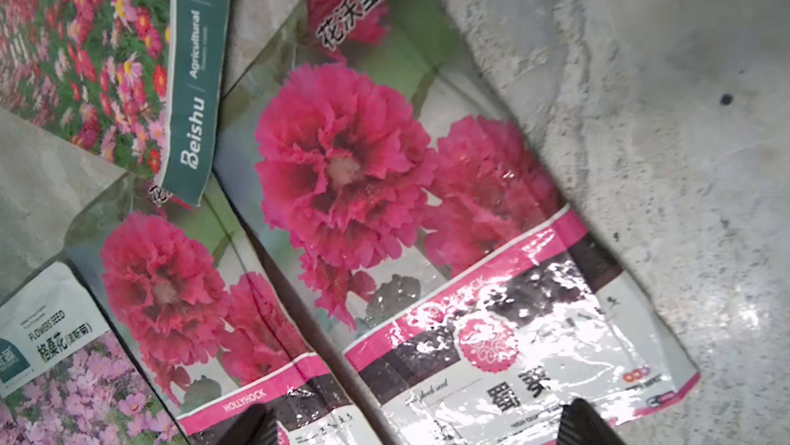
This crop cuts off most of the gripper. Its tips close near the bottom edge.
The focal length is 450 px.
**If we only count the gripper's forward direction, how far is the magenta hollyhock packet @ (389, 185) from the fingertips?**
approximately 8.2 cm

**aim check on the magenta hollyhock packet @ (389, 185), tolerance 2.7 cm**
yes

